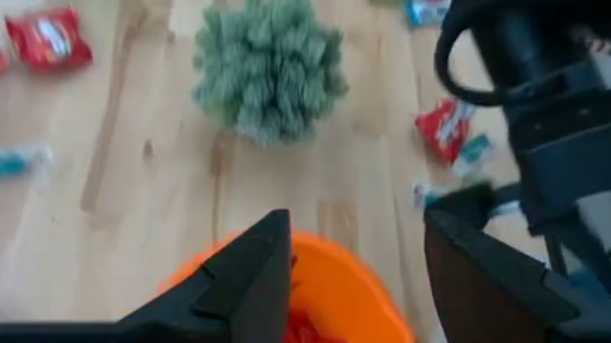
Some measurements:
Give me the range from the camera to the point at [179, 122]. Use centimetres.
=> It's 46.6 cm away.
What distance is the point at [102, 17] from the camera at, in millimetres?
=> Approximately 498 mm.
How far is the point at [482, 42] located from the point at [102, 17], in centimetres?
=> I get 41.8 cm.
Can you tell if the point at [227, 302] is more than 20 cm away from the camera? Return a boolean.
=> false
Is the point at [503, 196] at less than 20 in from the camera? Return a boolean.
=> true
